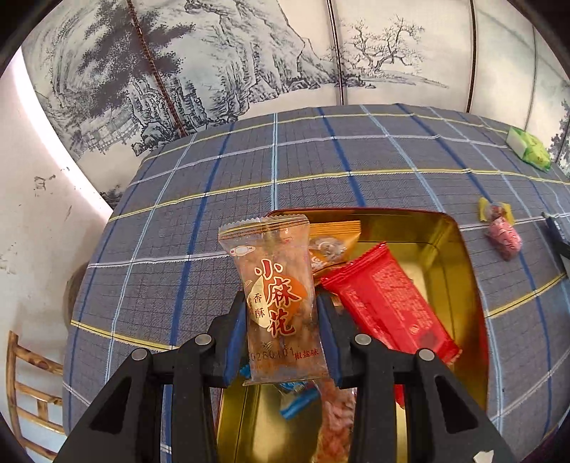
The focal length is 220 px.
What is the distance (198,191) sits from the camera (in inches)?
12.50

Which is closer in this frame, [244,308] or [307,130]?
[244,308]

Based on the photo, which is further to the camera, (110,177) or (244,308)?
(110,177)

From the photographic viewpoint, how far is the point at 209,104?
516 mm

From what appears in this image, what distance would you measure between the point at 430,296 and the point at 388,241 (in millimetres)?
70

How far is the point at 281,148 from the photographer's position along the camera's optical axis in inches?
13.69

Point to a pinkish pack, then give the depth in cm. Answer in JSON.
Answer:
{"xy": [335, 420], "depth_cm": 10.7}

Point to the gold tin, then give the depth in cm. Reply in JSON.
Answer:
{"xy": [460, 256], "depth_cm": 13.9}

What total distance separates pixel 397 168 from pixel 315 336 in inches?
10.71

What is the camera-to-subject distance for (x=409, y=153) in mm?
292

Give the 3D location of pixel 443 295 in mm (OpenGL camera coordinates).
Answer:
(148, -49, -159)

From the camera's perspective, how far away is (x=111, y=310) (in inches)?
8.44

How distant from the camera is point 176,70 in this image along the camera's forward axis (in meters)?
0.40

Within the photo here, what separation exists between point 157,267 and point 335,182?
25.3cm

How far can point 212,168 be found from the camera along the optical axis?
35.3 centimetres

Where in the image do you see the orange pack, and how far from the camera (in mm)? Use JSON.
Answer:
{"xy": [331, 242], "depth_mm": 172}

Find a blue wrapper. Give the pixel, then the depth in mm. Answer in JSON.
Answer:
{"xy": [298, 401], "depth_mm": 129}

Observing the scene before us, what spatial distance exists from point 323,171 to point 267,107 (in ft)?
1.33

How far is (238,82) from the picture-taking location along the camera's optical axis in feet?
1.56

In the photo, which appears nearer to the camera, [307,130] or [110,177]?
[307,130]

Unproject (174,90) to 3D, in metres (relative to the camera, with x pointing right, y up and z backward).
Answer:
(-0.309, 0.429, -0.454)
